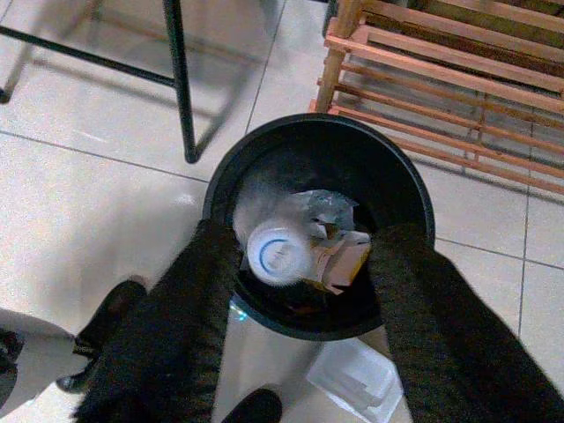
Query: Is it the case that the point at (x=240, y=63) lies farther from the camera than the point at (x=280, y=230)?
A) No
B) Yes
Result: B
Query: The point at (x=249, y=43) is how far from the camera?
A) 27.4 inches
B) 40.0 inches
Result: A
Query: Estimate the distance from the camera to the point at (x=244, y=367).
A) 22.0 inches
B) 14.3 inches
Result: A
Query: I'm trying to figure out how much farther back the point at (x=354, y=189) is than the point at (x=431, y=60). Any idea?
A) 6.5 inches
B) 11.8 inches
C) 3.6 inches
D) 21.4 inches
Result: C
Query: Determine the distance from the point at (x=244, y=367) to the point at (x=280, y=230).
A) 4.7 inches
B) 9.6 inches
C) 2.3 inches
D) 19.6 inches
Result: B
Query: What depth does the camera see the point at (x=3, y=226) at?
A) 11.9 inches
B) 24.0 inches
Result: B
